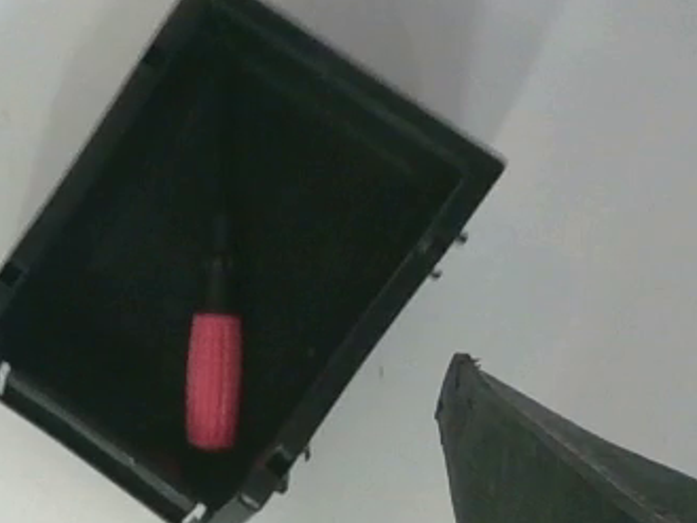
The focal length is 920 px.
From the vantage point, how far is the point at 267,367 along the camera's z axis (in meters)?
0.37

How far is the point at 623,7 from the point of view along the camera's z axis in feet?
1.26

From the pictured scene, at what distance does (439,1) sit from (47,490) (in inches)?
10.28

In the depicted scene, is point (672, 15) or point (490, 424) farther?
point (672, 15)

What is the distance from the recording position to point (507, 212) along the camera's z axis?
0.38 m

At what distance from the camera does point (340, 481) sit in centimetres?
38.2

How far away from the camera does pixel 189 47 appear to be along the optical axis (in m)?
0.32

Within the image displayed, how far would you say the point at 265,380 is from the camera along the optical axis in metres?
0.37

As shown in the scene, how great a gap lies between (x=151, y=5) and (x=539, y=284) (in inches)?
7.70

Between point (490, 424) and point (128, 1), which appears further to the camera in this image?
point (128, 1)

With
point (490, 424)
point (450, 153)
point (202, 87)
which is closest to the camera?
point (490, 424)

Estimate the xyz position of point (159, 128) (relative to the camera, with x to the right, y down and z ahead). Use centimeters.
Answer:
(-7.6, -5.4, 36.1)

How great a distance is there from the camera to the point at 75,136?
375mm

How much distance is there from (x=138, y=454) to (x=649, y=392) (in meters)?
0.20

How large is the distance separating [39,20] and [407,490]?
25.0cm

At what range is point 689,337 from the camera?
1.273 feet

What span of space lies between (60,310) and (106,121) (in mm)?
91

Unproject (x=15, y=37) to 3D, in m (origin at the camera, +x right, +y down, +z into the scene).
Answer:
(-0.141, -0.096, 0.372)

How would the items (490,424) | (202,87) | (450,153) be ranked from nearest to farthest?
(490,424) < (450,153) < (202,87)

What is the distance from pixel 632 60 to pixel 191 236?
7.38 inches

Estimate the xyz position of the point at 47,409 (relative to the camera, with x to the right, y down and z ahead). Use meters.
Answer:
(-0.115, 0.057, 0.335)

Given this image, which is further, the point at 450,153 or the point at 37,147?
the point at 37,147

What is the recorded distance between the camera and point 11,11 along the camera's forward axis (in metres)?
0.37
